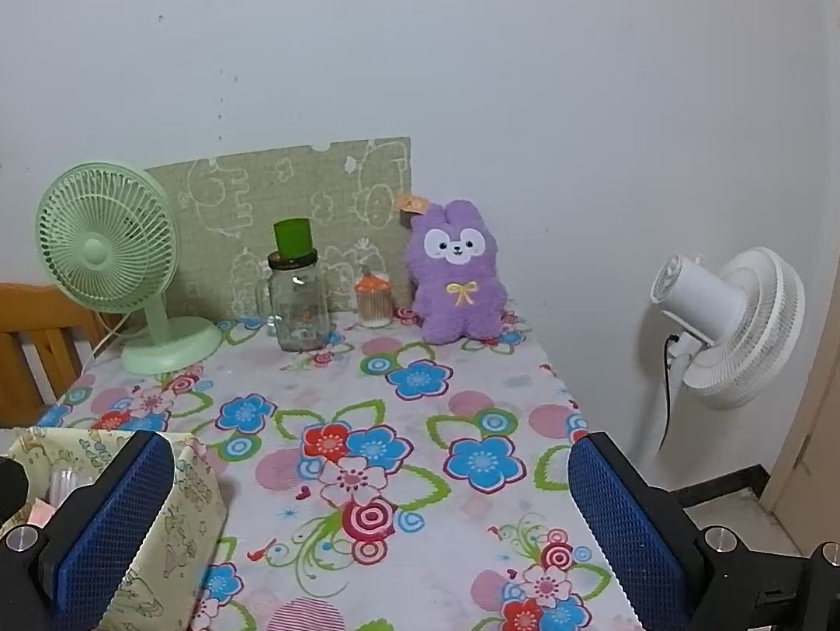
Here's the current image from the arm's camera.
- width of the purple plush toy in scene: 12.2 centimeters
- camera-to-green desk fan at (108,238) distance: 53.9 centimeters
